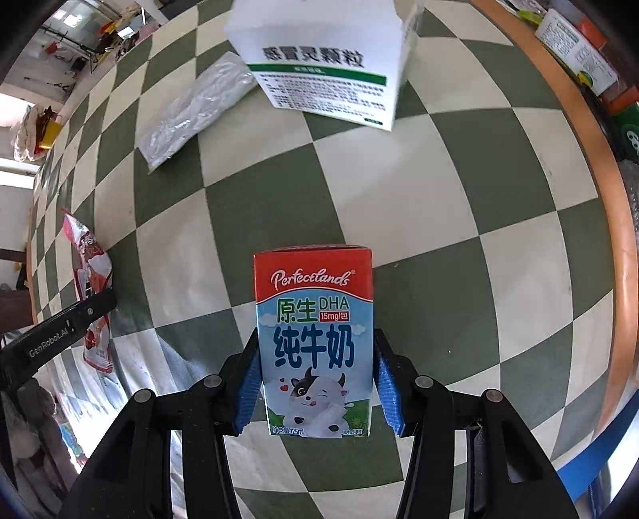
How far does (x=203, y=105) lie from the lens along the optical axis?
4.95 inches

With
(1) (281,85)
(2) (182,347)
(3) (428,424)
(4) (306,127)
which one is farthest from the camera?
(2) (182,347)

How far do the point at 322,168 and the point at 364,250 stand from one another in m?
0.056

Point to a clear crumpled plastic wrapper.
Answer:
(196,108)

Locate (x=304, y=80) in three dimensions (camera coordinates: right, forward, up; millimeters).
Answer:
(-6, 91, 90)

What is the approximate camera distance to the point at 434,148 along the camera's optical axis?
0.112m

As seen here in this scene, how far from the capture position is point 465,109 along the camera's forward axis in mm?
105

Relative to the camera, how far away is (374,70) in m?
0.071

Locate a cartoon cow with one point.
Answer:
(318,404)

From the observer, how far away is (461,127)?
0.107 metres

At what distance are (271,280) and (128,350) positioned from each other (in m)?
0.169

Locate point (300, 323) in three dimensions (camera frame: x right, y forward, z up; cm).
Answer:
(-0.7, 9.7, -2.1)

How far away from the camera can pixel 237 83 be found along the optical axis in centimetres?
12.1

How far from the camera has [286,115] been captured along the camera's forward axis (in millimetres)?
126

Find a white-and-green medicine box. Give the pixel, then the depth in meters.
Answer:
[326, 64], 0.076 meters

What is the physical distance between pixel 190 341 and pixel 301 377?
92 millimetres

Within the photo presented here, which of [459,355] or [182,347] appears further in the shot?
[182,347]

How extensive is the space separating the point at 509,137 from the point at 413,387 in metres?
0.151

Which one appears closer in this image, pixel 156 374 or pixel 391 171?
pixel 391 171

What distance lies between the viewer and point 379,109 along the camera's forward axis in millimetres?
99
